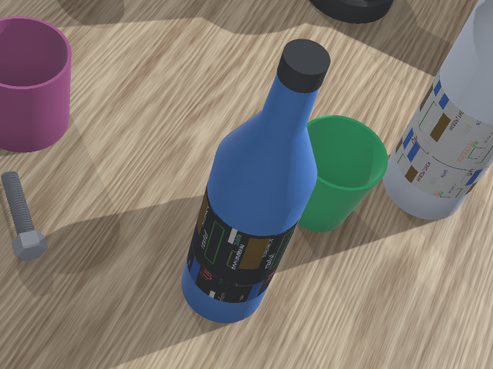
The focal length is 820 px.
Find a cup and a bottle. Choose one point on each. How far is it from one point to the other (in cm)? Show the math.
Cup: at (342, 166), depth ≈ 80.1 cm
Bottle: at (256, 193), depth ≈ 56.6 cm
Difference in the image plane ≈ 9.0 cm
Depth difference = 80.1 - 56.6 = 23.5 cm
Distance = √(difference in the image plane² + depth difference²) = √(9.0² + 23.5²) = 25.2 cm
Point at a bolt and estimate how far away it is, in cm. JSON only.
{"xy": [24, 226], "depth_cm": 71.6}
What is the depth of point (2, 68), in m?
0.799
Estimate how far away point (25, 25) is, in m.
0.763
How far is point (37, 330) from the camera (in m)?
0.684
